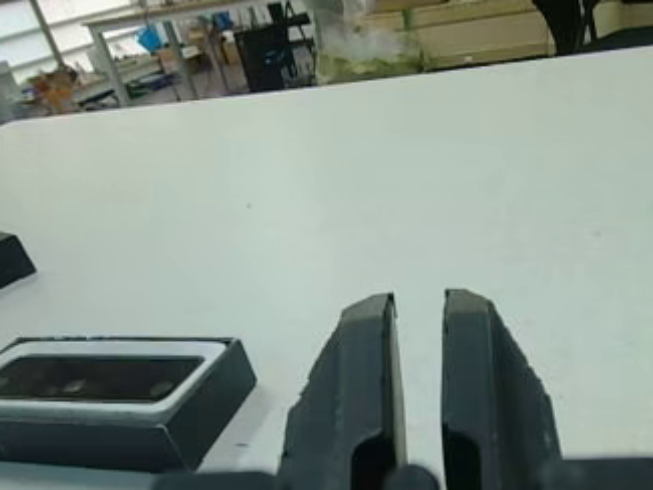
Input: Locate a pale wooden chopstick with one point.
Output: I don't see any pale wooden chopstick in this image.
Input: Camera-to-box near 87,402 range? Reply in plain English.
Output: It's roughly 0.208 m from the lens.
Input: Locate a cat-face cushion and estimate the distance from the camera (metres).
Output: I don't see a cat-face cushion.
